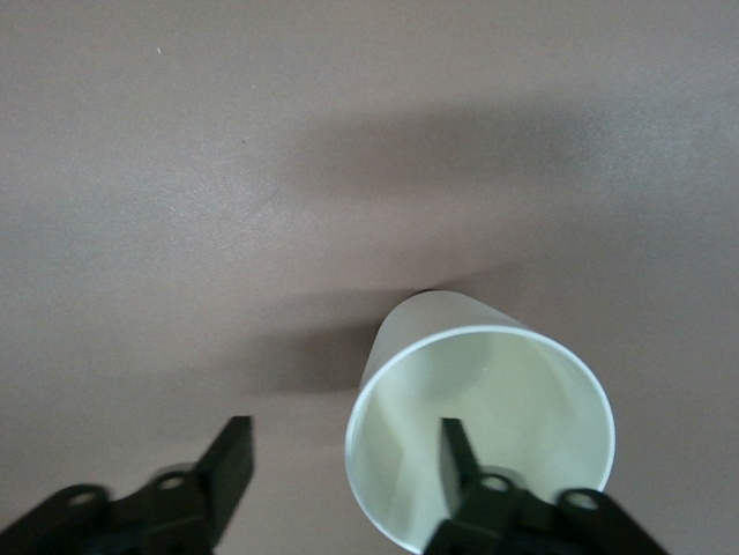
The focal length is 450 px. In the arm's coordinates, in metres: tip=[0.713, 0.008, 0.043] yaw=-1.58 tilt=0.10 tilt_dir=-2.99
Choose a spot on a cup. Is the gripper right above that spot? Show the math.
Cup: at (450, 357)
Where the gripper would land: (349, 395)
Gap right in the picture ≈ 0.048 m
Gap up in the picture ≈ 0.017 m
Picture right, in the arm's axes = (cos(yaw), sin(yaw)) = (cos(-1.58), sin(-1.58)) = (-0.009, -1.000)
Picture up, in the arm's axes = (-sin(yaw), cos(yaw)) = (1.000, -0.009)
Move = gap right × picture right + gap up × picture up = 0.048 × (-0.009, -1.000) + 0.017 × (1.000, -0.009) = (0.017, -0.048) m
Target = tip + move = (0.713, 0.008) + (0.017, -0.048) = (0.730, -0.040) m
Length of the move = √(0.017² + (-0.048)²) = 0.051 m
Lined up (within 0.02 m)? 0.051 ≥ 0.02, so no
